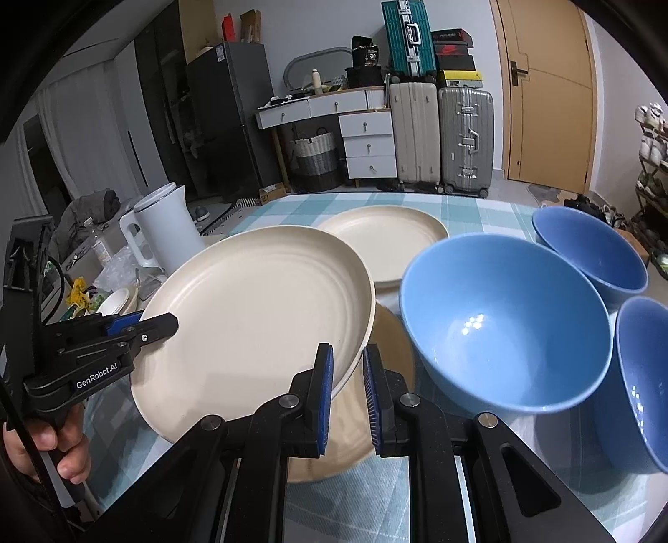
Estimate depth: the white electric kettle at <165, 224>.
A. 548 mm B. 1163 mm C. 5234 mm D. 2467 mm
A

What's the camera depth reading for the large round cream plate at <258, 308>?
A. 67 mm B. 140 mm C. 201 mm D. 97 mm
C

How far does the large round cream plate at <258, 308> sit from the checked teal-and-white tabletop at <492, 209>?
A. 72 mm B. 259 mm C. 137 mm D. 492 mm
D

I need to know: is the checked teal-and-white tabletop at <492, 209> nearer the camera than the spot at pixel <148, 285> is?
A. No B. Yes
B

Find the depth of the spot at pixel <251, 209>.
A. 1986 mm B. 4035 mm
A

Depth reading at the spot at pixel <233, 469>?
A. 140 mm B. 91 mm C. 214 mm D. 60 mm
D

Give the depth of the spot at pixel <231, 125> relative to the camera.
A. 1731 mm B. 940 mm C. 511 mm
A

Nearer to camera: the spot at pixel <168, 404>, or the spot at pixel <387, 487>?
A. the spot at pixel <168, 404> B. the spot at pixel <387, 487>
A

